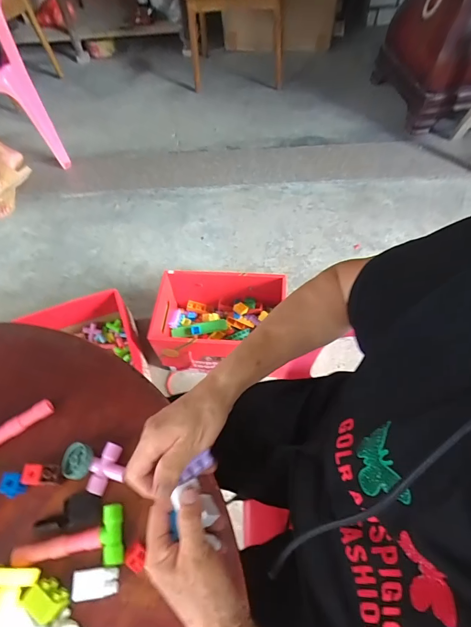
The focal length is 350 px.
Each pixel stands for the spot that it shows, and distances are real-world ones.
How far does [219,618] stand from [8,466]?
1.095ft

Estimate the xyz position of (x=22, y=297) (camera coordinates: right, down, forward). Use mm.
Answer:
(-850, -62, 1405)

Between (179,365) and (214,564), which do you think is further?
(179,365)

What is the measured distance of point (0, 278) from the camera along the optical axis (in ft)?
4.579

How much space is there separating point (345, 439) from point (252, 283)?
0.770m

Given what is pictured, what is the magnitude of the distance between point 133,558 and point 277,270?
3.440 ft

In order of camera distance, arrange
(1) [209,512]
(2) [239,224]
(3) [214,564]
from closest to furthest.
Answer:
(3) [214,564] → (1) [209,512] → (2) [239,224]

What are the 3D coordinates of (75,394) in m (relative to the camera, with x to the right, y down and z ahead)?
(-0.219, 0.111, 0.480)

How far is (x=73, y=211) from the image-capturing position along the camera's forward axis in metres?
1.674

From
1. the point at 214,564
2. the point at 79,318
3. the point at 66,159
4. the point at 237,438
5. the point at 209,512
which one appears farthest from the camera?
the point at 66,159

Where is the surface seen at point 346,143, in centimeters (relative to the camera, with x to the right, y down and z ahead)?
(55.0, -84.4, 174.7)

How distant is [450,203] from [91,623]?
1.696 metres

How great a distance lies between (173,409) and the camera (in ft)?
1.063

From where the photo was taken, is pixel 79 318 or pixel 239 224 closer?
pixel 79 318

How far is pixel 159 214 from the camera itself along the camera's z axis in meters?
1.534

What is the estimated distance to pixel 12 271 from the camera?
1409mm

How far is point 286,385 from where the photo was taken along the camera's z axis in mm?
529

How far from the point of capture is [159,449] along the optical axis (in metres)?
0.310

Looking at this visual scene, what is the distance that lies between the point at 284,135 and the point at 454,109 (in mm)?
806

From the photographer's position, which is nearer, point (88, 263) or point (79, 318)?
point (79, 318)

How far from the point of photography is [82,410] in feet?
1.536

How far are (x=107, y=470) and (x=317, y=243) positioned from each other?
1.154m

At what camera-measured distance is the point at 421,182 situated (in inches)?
60.15
